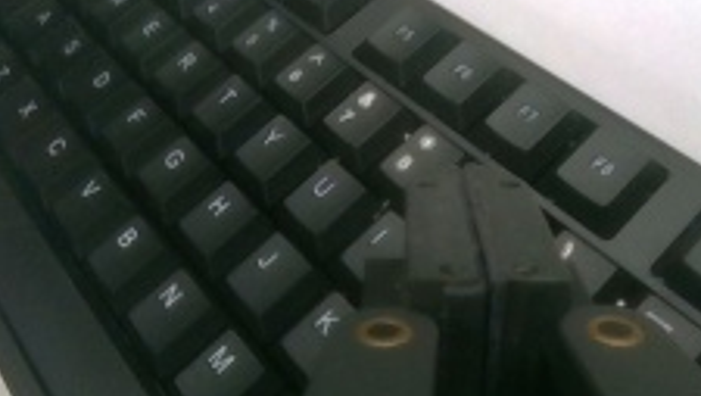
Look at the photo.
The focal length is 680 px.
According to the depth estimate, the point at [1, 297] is 6.1 in from the camera.
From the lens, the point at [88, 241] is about 6.1 in away.
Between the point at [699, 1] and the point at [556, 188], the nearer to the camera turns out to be the point at [556, 188].
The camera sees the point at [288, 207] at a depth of 5.6 in.
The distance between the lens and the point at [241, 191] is 5.9 in.
